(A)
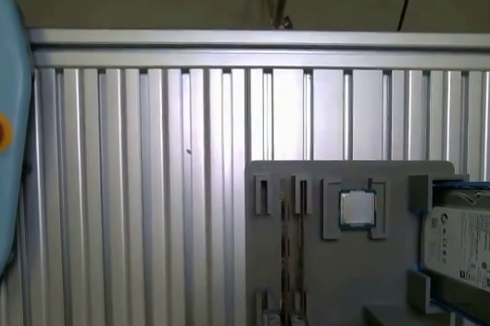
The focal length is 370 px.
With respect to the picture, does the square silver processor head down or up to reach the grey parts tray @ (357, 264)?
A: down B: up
A: down
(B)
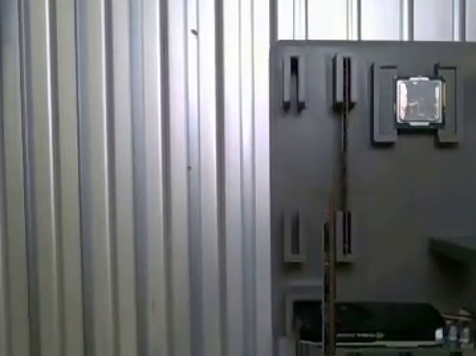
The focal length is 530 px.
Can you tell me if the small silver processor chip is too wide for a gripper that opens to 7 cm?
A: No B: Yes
A: No
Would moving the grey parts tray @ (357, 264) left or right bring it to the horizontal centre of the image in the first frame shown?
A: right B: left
B: left
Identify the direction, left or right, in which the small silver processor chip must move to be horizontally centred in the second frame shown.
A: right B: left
B: left
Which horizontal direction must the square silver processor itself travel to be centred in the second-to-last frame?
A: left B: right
A: left
